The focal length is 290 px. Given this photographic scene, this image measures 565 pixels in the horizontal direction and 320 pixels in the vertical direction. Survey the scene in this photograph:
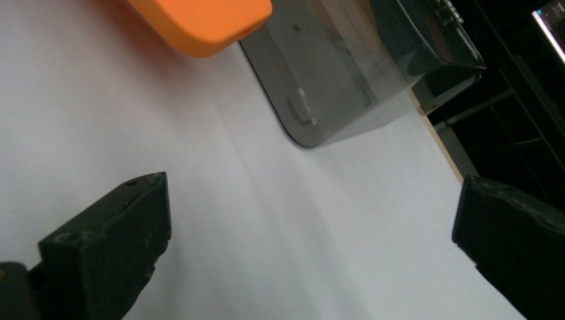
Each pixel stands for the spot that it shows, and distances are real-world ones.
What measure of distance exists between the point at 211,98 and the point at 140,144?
2.08 inches

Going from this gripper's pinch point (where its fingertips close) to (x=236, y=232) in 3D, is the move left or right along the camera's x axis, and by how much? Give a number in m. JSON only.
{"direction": "left", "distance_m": 0.031}

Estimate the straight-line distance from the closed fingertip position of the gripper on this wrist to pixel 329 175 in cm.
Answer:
9.8

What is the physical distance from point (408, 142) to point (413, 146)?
1.1 cm

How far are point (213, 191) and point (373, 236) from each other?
126mm

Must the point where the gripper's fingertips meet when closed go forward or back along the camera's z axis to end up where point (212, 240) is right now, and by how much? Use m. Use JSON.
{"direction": "forward", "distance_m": 0.021}

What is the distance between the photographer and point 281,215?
0.541ft

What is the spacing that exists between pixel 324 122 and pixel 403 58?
0.186 feet

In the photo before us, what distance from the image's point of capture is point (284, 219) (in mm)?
165

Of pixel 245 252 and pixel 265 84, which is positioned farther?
pixel 265 84

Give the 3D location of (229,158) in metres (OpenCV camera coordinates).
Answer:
(-0.028, -0.002, 0.159)

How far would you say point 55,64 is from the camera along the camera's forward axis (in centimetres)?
12.3

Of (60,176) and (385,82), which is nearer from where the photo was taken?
(60,176)

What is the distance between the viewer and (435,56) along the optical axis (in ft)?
0.433

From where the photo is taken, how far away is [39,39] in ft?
0.403

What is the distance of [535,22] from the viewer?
115.7cm

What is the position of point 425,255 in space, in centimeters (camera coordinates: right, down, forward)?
(12.2, 8.0, 24.3)

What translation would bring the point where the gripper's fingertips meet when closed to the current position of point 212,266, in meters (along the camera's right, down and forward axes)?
(-0.040, 0.038, 0.016)

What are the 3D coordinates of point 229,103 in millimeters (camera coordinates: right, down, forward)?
(-32, -35, 177)

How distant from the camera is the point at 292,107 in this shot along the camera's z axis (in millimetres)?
195

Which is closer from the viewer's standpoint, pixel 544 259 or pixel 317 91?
pixel 544 259

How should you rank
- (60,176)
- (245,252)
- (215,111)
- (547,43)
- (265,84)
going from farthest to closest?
(547,43) → (265,84) → (215,111) → (245,252) → (60,176)

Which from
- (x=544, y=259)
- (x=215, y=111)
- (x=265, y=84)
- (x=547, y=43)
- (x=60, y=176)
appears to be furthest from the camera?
(x=547, y=43)

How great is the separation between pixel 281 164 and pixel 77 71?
11.4cm

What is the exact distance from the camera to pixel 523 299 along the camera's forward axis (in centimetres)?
7.0

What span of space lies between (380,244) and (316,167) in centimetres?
7.4

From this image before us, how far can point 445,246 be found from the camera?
0.272m
